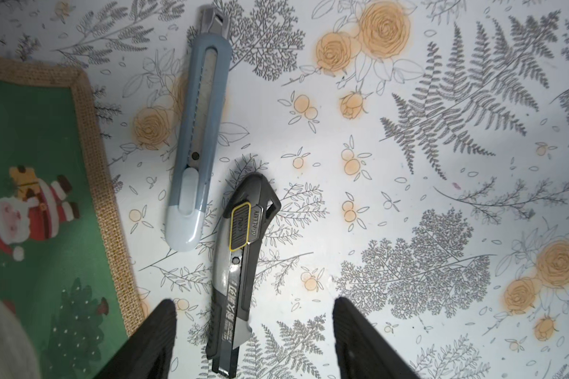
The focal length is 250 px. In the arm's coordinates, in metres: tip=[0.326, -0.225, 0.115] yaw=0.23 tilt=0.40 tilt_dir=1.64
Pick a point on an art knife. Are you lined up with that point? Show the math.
Art knife: at (212, 52)
Spot straight below the gripper: (243, 237)
Gap right in the image ≈ -0.021 m
Gap up in the image ≈ 0.123 m
Image right, in the arm's axes = (cos(yaw), sin(yaw)) = (cos(0.23), sin(0.23)) = (0.974, 0.228)
Image up, in the arm's axes = (-sin(yaw), cos(yaw)) = (-0.228, 0.974)
Move = gap right × image right + gap up × image up = -0.021 × (0.974, 0.228) + 0.123 × (-0.228, 0.974) = (-0.048, 0.115) m
New position = tip + move = (0.326, -0.225) + (-0.048, 0.115) = (0.278, -0.110) m
Distance to move = √((-0.048)² + 0.115²) = 0.125 m
Lined up (within 0.02 m)? 0.125 ≥ 0.02, so no
